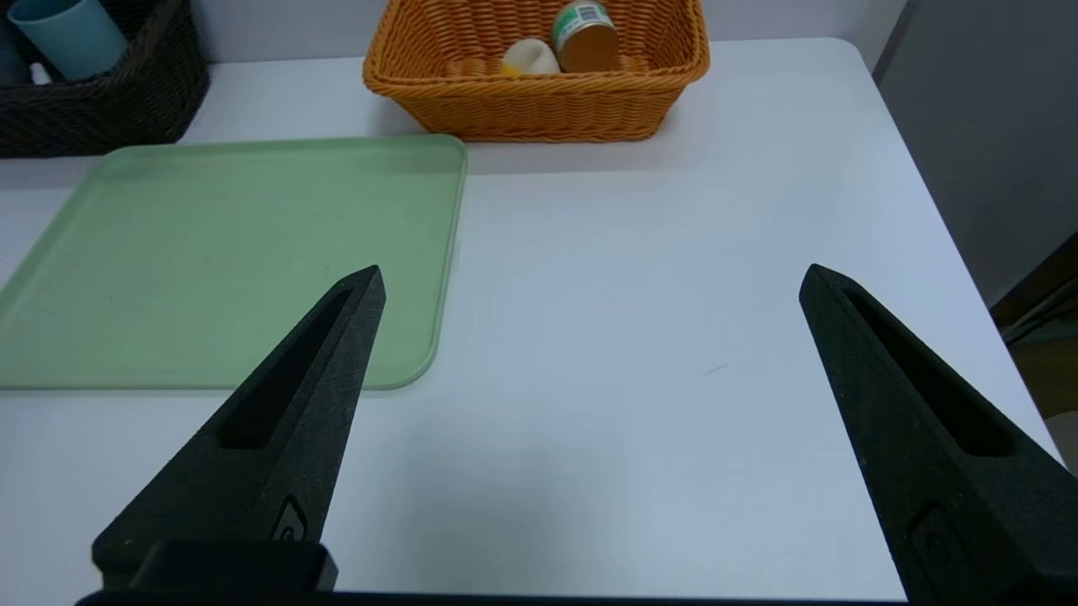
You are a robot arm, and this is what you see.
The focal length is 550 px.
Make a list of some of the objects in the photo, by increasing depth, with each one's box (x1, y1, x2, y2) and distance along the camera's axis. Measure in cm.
1. green tray: [0, 136, 466, 389], 46.6 cm
2. black wicker basket: [0, 0, 209, 157], 52.2 cm
3. white and yellow object: [501, 39, 561, 76], 52.2 cm
4. orange wicker basket: [364, 0, 709, 142], 58.2 cm

